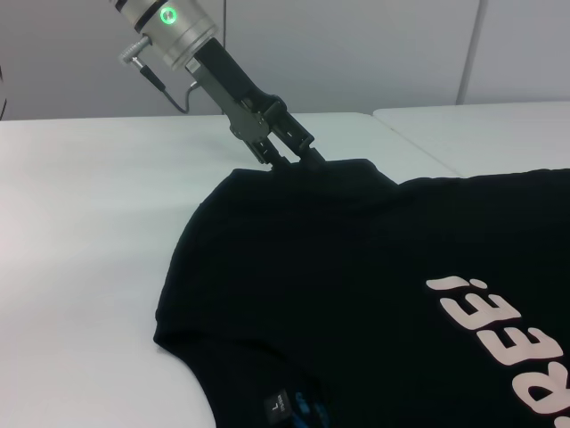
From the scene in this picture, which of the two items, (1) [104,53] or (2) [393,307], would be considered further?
(1) [104,53]

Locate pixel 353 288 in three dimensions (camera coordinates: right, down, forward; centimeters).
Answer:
(4.8, 5.7, 41.8)

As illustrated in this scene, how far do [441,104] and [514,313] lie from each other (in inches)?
23.85

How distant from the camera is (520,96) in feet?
3.175

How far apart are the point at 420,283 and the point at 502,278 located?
71 mm

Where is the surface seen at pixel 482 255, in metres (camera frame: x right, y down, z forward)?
(0.168, 0.035, 0.476)

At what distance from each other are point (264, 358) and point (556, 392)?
0.183 m

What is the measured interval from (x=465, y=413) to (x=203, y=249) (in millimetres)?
233

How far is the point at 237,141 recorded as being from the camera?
0.688 metres

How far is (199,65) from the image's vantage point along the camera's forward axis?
1.626 ft

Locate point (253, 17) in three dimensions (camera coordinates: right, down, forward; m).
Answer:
(-0.056, -0.297, 0.813)

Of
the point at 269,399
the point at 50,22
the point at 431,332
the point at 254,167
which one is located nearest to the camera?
the point at 269,399

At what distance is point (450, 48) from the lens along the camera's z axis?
894 mm

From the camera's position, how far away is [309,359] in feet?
1.130

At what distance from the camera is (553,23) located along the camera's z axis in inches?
35.74

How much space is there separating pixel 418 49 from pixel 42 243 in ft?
2.195

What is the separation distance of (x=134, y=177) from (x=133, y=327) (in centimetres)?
24.2

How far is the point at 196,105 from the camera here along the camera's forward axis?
34.41 inches

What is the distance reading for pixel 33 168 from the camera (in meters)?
0.567

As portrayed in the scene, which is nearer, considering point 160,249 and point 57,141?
point 160,249

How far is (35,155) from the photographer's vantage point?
597 mm

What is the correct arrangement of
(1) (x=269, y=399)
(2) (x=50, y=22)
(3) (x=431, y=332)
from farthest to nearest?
1. (2) (x=50, y=22)
2. (3) (x=431, y=332)
3. (1) (x=269, y=399)

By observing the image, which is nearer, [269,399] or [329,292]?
[269,399]
